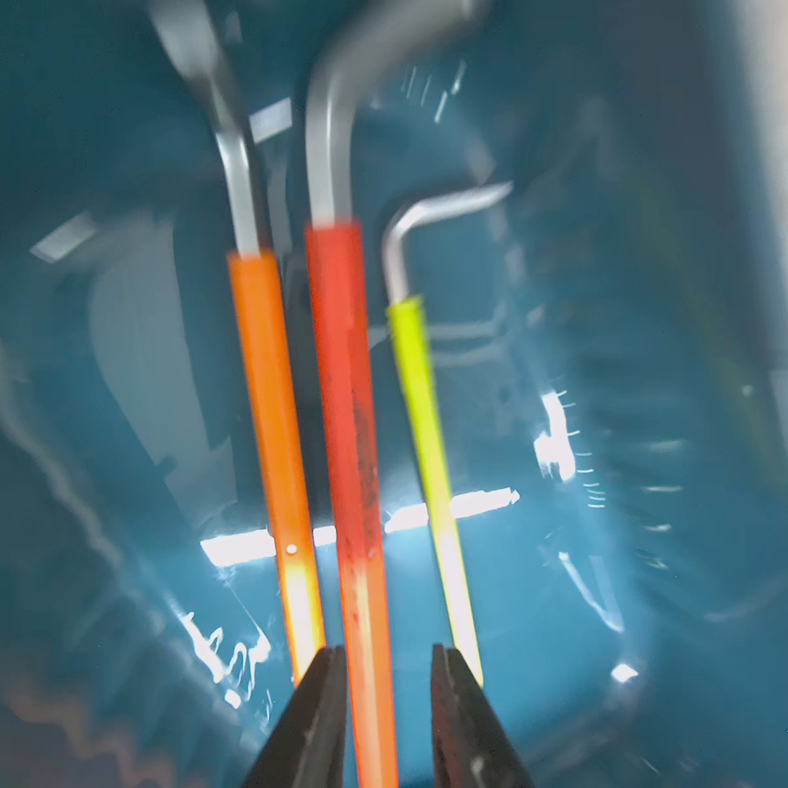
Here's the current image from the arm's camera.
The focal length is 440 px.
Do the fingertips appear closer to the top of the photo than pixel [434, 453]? no
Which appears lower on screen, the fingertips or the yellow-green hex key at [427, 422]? the fingertips
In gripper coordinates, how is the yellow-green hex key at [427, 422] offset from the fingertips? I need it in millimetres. 8 to the right / 26 up / 49 forward
